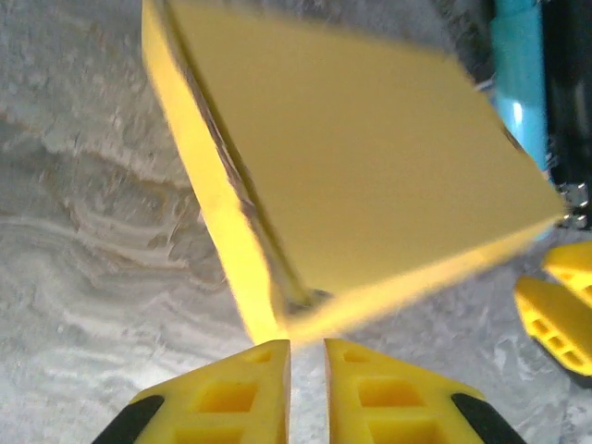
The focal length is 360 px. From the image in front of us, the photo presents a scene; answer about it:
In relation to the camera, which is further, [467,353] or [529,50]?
[467,353]

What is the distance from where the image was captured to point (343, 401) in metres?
0.061

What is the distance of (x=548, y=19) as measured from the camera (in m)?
0.284

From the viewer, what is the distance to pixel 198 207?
0.627 ft

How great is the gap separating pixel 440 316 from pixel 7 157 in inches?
12.68

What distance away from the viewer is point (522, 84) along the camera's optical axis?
284 millimetres

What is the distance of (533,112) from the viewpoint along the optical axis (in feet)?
0.957

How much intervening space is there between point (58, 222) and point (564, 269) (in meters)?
0.256

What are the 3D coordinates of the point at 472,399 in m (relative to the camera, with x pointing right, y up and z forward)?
(0.029, -0.030, 0.061)

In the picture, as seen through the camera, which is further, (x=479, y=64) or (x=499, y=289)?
(x=499, y=289)

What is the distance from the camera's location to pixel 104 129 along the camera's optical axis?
0.163m

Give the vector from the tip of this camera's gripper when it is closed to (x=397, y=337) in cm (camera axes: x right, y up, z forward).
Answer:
(7.7, -5.8, 20.0)

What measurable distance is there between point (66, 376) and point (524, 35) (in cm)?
36.1

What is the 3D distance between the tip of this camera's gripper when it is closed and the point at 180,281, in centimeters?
11.7

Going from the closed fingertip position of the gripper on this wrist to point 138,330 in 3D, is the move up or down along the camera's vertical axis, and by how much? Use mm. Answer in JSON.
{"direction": "down", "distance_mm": 19}

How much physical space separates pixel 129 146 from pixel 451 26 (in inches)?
10.45

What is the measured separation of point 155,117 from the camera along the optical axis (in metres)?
0.175

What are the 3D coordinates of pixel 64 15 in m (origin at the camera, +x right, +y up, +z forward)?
(-0.099, 0.087, 0.150)

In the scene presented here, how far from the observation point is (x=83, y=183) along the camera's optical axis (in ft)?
0.528

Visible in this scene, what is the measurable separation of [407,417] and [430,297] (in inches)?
10.85

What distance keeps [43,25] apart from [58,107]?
0.032 m

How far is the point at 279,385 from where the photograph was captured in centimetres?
6.7

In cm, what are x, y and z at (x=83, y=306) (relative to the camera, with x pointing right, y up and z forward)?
(-10.0, -3.9, 16.6)

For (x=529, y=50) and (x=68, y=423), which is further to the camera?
(x=529, y=50)

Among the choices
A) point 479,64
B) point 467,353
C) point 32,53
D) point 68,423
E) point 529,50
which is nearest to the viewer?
point 32,53

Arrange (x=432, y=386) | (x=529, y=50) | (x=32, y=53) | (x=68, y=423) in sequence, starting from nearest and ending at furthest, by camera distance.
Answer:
(x=432, y=386) < (x=32, y=53) < (x=68, y=423) < (x=529, y=50)

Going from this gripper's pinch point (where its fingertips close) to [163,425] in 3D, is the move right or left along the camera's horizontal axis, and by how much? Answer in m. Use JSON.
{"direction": "left", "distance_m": 0.022}
